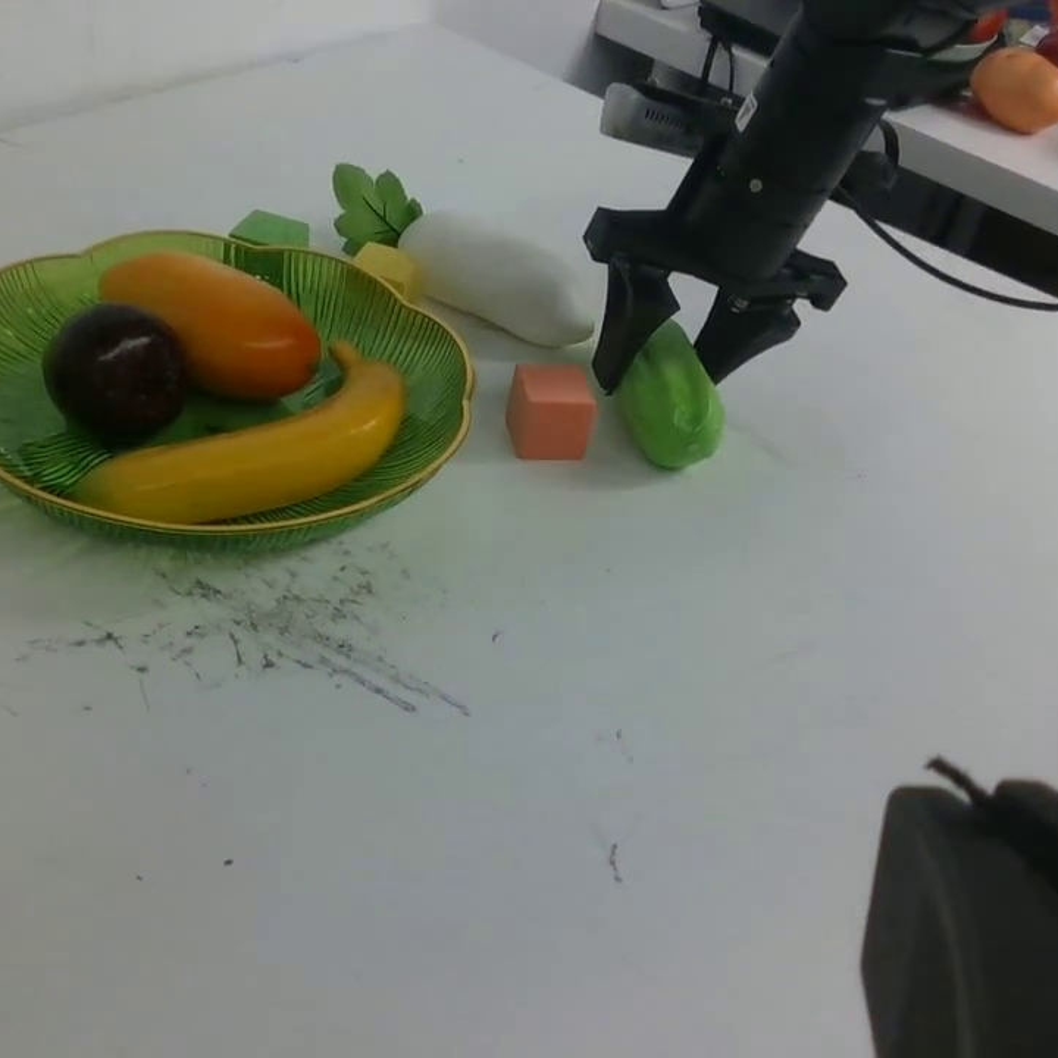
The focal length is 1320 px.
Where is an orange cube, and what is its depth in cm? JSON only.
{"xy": [553, 401], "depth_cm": 61.6}
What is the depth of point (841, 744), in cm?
51.5
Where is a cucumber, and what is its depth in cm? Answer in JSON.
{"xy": [670, 406], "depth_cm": 62.5}
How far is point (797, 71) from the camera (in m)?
0.529
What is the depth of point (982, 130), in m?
1.145
